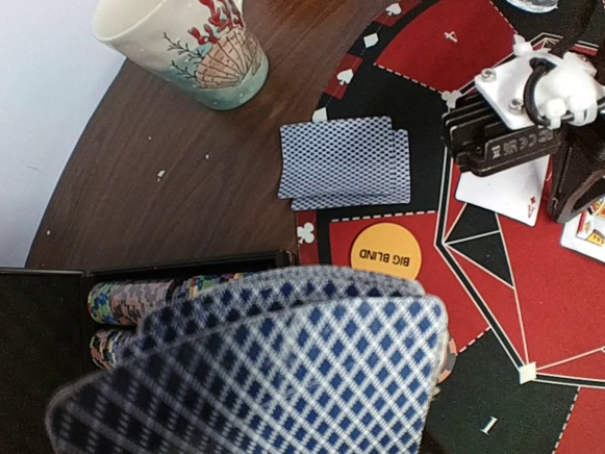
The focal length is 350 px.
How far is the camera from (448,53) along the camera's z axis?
242 millimetres

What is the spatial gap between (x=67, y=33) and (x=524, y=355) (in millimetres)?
538

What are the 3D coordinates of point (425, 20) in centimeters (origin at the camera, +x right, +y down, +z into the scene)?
(10.4, -17.8, 25.3)

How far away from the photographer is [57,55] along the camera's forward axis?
0.310 m

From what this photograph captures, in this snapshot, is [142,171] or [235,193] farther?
[142,171]

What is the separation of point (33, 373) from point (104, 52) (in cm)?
37.0

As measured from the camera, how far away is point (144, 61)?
0.210 m

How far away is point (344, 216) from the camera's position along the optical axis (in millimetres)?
250

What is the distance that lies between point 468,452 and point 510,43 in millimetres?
317

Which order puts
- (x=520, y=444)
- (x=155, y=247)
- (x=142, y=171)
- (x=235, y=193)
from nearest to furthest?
(x=520, y=444)
(x=235, y=193)
(x=155, y=247)
(x=142, y=171)

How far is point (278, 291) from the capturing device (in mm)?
61

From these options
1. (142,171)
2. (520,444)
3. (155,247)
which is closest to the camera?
(520,444)

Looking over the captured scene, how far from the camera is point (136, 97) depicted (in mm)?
354

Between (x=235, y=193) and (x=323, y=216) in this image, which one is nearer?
(x=323, y=216)

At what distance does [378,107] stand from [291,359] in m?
0.240

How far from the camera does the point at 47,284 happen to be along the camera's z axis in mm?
274

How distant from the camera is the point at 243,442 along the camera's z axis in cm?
5.1

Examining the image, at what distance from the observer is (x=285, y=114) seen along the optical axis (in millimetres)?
283

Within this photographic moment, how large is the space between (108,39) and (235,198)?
0.524ft

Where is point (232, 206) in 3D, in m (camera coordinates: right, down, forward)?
(-0.058, -0.017, 0.285)

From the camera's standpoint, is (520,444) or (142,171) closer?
(520,444)

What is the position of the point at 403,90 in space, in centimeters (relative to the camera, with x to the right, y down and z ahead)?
(7.8, -10.7, 25.0)

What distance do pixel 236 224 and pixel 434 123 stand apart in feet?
0.568
